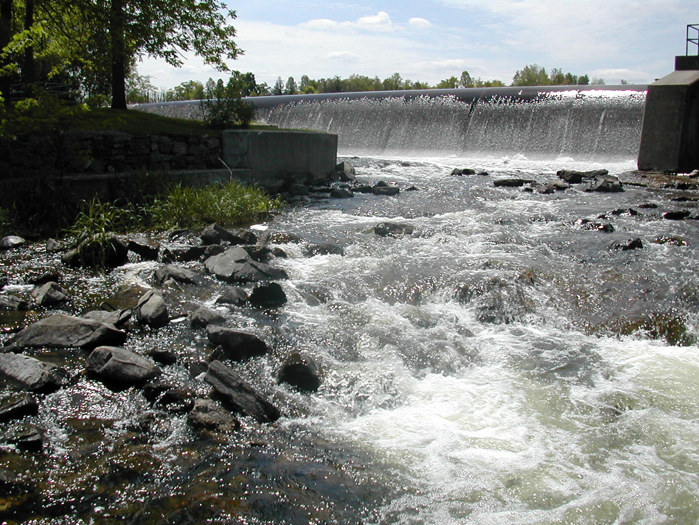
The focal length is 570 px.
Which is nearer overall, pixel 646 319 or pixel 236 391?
pixel 236 391

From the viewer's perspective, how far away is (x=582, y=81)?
31.4 m

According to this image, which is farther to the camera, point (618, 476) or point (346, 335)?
point (346, 335)

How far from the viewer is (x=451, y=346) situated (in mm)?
5320

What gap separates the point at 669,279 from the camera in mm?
7078

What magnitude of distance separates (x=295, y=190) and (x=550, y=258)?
6.89 metres

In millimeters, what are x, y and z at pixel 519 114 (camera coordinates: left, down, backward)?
(-6038, -5245, -20312)

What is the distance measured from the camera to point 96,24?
13117mm

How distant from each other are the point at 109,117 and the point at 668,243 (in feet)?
37.0

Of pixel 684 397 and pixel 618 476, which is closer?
pixel 618 476

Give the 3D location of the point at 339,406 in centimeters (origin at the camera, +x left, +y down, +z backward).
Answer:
(8, 108, -429)

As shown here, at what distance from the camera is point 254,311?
6035 mm

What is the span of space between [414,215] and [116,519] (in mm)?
9040

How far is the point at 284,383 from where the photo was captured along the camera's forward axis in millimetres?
4527

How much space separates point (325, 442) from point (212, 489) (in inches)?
34.1

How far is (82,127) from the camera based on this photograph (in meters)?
10.3

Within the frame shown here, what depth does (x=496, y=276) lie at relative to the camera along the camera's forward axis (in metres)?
7.00

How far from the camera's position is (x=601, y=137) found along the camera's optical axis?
18828 mm

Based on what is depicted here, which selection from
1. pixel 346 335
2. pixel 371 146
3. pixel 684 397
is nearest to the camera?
pixel 684 397

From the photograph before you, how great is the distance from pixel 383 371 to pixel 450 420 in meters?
0.84

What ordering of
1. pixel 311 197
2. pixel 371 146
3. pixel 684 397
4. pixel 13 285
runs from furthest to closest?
pixel 371 146 > pixel 311 197 > pixel 13 285 > pixel 684 397

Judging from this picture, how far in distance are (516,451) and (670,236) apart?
265 inches

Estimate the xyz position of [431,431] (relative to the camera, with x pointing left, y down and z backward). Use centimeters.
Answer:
(-57, 118, -399)
